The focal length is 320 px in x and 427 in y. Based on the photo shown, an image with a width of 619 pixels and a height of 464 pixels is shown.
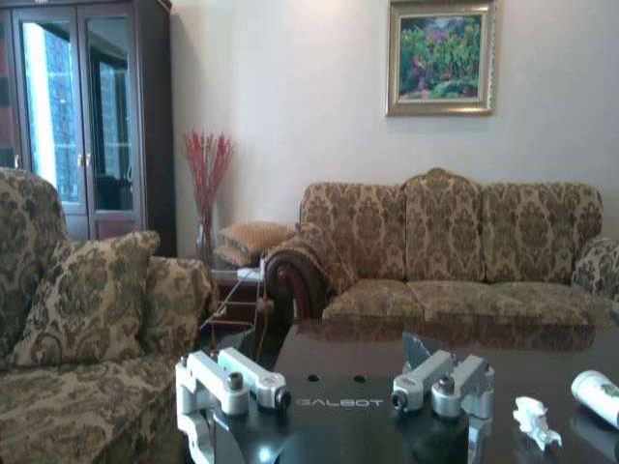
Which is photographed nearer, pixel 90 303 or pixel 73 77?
pixel 90 303

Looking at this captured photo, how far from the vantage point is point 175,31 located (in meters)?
2.724

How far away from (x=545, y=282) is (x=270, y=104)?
7.546ft

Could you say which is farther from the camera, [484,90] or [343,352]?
[484,90]

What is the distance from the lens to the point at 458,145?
8.313 feet

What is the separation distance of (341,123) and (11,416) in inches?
91.46

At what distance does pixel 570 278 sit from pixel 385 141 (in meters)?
1.487

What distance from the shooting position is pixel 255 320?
181.4 cm

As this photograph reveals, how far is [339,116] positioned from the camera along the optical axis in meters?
2.615

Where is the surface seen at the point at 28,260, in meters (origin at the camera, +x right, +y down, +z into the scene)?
(-1.121, 0.082, 1.227)

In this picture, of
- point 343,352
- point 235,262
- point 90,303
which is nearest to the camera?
point 343,352

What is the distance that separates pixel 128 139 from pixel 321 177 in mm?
1528

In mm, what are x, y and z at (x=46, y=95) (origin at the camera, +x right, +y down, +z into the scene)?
(-2088, -810, 2449)

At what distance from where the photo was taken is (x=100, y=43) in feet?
7.738

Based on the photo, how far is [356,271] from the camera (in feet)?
7.425

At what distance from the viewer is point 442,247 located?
224.4 centimetres

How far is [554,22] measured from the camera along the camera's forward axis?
94.74 inches

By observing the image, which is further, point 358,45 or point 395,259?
point 358,45

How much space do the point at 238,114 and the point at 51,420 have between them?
220.7cm

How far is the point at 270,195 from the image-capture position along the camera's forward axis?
270.4 centimetres

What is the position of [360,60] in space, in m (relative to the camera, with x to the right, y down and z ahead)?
(0.388, -1.064, 2.571)

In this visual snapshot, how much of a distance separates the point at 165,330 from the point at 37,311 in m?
0.457

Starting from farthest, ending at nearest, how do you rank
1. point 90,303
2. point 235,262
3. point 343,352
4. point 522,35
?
point 522,35 > point 235,262 > point 90,303 > point 343,352
